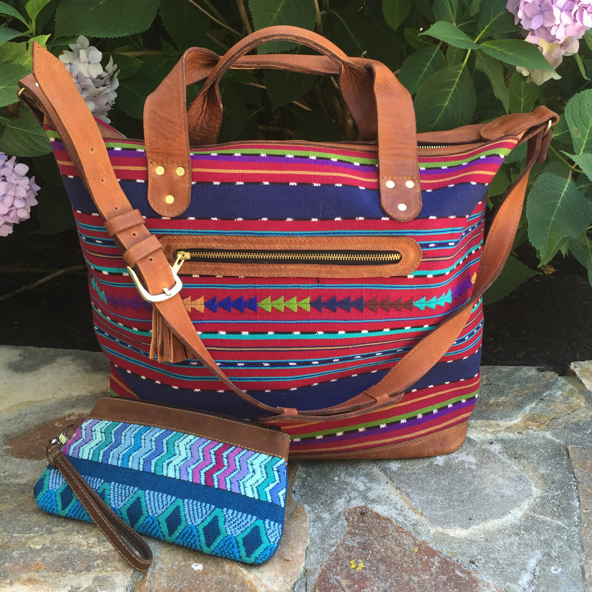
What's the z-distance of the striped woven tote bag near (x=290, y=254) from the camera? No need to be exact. About 913 mm
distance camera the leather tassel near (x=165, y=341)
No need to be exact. About 910 mm
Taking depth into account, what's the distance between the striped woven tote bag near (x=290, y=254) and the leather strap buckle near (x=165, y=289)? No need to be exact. About 134 mm
